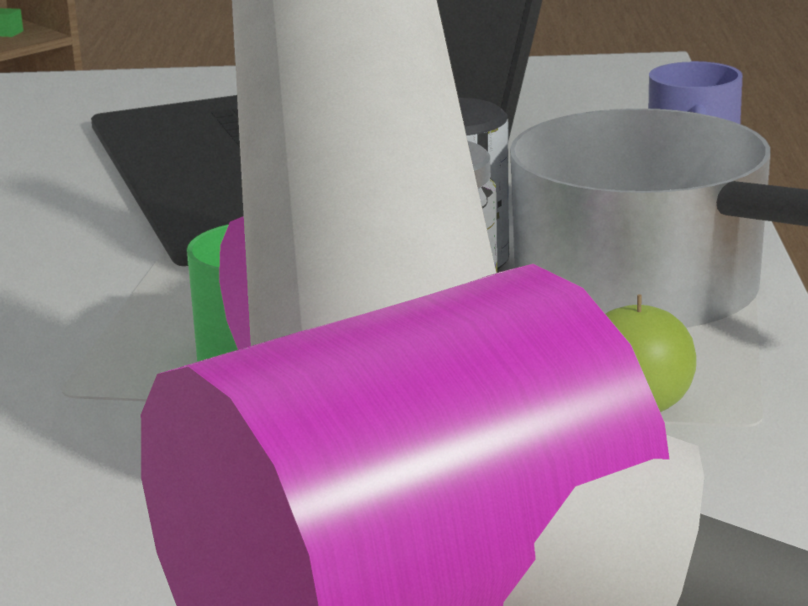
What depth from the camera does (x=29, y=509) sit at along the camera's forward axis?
0.943 metres

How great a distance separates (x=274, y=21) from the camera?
0.584 meters

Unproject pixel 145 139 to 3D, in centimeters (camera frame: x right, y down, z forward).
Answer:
(-21.8, -13.8, 147.3)

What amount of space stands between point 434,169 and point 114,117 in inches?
41.44

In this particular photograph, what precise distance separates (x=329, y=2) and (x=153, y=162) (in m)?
0.858

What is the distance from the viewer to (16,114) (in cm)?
159.6

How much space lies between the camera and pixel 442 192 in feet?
1.679

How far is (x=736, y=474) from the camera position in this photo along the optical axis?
951 millimetres

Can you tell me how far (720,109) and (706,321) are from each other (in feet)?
0.779

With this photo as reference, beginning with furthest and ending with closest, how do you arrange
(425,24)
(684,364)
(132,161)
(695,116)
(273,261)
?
(132,161)
(695,116)
(684,364)
(425,24)
(273,261)

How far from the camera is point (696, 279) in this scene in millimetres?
1108

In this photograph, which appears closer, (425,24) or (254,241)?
(254,241)

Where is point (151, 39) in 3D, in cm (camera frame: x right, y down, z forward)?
(-62.0, -64.7, 429.7)

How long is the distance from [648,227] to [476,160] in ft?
0.491

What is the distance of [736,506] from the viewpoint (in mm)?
920

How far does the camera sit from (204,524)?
0.446m

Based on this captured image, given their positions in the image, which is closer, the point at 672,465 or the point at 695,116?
the point at 672,465

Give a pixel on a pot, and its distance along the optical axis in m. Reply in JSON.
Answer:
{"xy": [649, 231], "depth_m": 1.089}
